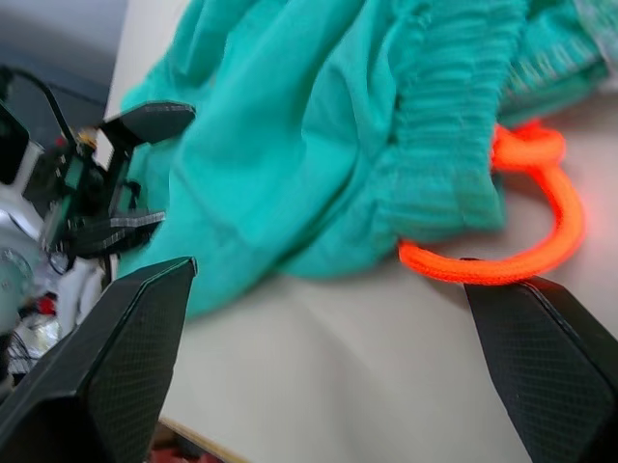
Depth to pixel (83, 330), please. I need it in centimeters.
6.2cm
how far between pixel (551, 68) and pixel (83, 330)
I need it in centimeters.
10.5cm
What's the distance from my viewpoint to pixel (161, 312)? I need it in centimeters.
7.6cm
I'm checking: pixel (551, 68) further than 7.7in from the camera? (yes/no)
no
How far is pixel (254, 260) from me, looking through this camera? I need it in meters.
0.157m
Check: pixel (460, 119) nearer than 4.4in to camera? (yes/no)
yes
